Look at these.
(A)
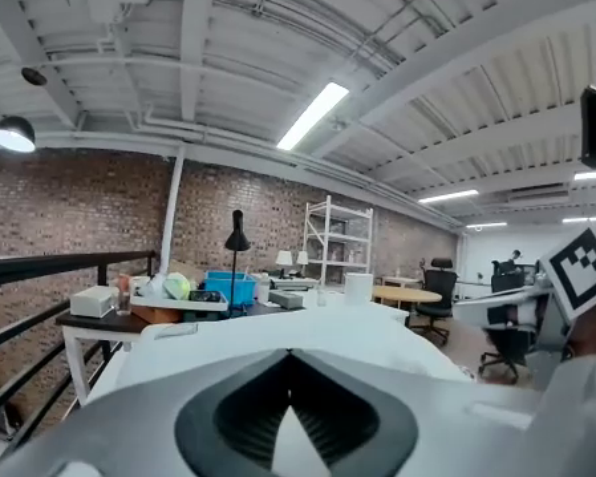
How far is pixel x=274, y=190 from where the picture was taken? 3.30 meters or so.
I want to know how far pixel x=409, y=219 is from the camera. 4.83 meters.
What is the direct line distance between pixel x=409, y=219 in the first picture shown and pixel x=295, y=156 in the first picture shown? Close to 3.48 meters.
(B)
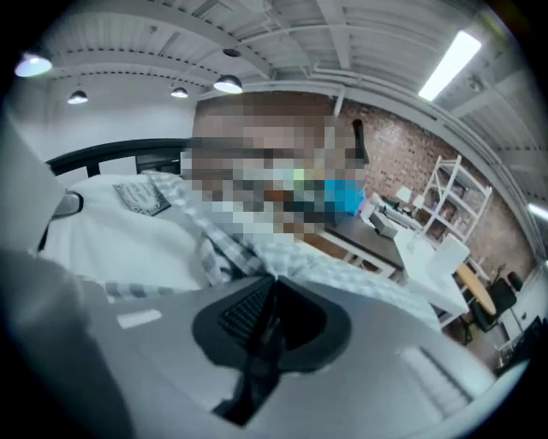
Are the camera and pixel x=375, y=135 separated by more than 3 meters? nope
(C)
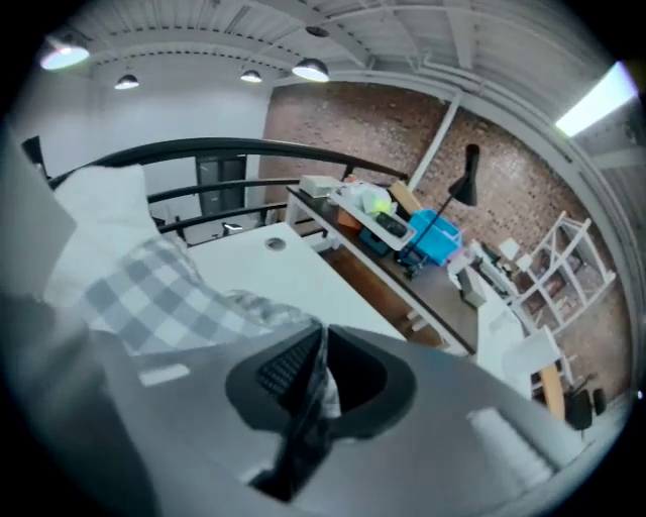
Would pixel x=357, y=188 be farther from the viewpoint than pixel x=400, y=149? nope
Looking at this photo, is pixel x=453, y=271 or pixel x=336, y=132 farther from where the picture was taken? That would be pixel x=336, y=132.
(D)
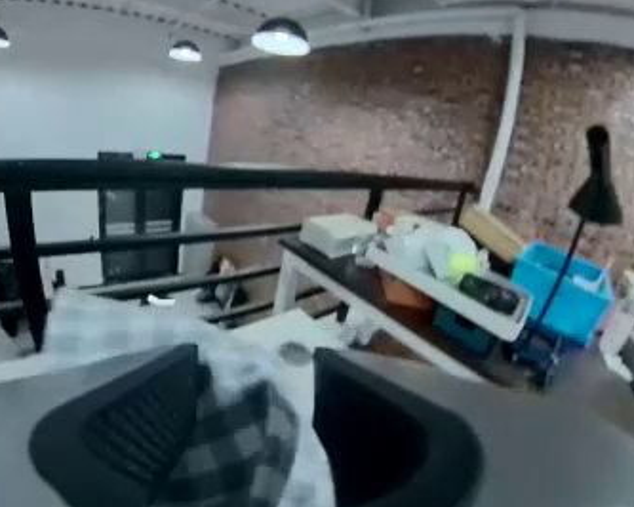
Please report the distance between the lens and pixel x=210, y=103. It's roughly 5.44 meters from the lens.
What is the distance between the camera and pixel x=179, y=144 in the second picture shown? It's 0.58 meters away.
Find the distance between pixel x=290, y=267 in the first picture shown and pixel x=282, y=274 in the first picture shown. roughly 0.86 meters
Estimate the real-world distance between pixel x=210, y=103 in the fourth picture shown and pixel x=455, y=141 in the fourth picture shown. Somewhere around 5.15 meters.
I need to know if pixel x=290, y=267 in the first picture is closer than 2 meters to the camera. nope
